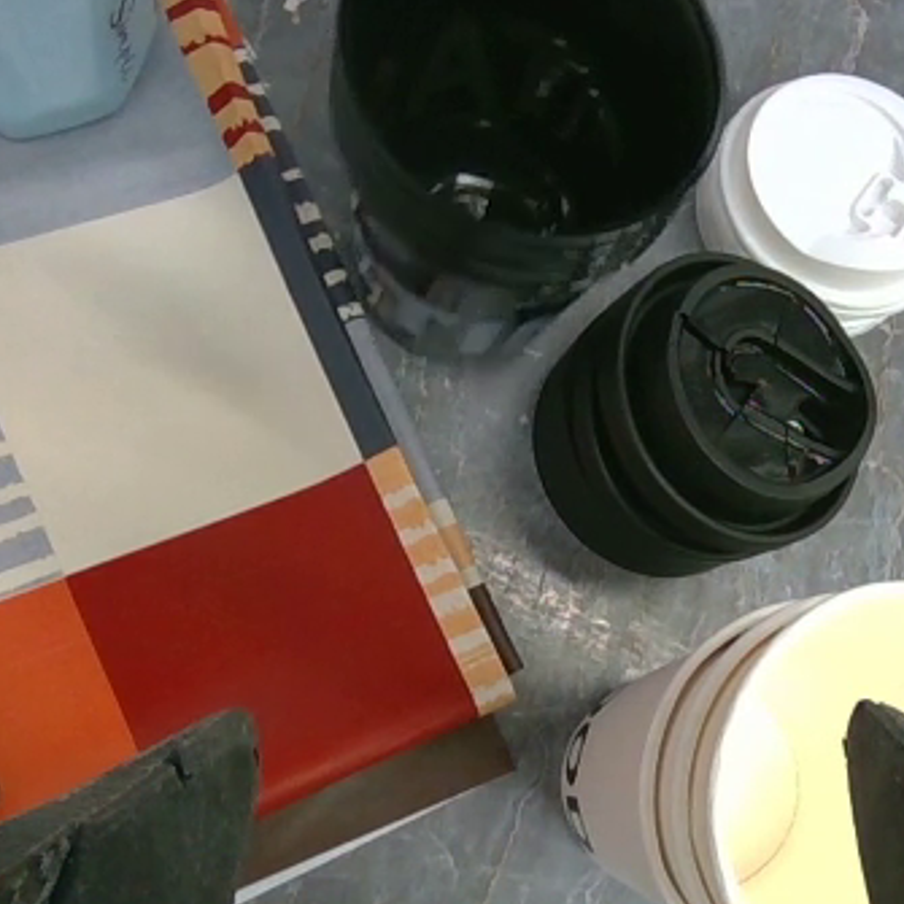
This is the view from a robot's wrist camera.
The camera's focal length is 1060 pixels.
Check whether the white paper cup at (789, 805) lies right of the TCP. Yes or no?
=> yes
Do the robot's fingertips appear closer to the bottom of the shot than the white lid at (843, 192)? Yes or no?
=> yes
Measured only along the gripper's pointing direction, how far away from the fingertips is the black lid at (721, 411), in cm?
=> 14.3 cm
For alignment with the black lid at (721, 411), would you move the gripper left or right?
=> right
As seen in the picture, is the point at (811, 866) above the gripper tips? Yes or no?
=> no
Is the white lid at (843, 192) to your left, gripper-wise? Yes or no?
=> no
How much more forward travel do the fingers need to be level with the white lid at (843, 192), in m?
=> 0.249 m
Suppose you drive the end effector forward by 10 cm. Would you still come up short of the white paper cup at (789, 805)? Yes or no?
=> no
